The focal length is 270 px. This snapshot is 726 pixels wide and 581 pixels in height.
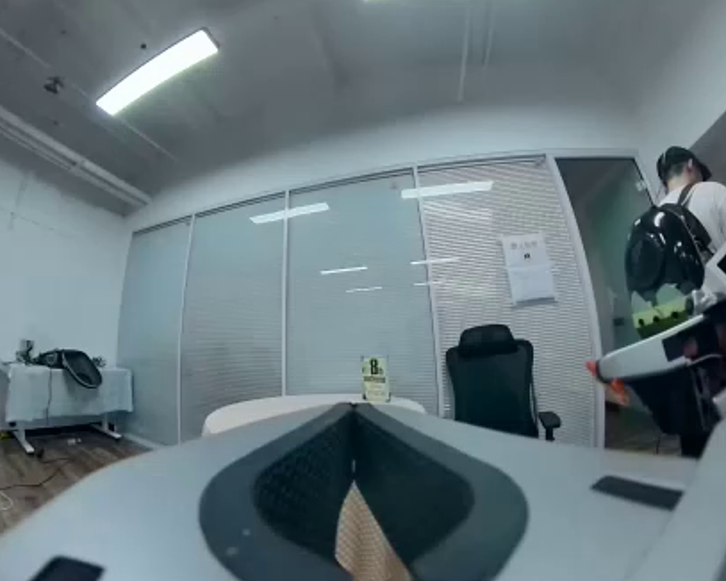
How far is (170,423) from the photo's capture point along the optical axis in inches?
78.83

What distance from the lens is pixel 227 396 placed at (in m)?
1.944

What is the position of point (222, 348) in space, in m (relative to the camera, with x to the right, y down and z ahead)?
(-1.158, 0.494, 2.037)

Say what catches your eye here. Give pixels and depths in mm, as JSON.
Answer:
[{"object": "table", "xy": [284, 405], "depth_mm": 1358}]

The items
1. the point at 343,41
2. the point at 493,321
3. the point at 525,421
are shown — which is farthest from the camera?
the point at 343,41

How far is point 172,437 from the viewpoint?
1979mm

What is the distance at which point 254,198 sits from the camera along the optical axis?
2.252 meters

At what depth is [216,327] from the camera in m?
2.083

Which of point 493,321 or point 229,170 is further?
point 229,170

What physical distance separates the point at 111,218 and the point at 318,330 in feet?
9.612

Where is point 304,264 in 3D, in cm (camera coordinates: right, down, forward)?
(-45.7, -20.1, 204.7)

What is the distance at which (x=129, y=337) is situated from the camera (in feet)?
7.438

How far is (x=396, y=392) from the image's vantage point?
1744mm

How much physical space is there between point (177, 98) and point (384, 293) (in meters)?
2.917

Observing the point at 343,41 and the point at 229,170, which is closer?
the point at 343,41

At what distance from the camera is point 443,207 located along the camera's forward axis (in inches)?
75.97

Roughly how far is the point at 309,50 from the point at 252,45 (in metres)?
0.541

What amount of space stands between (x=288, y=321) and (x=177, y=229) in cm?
169.1
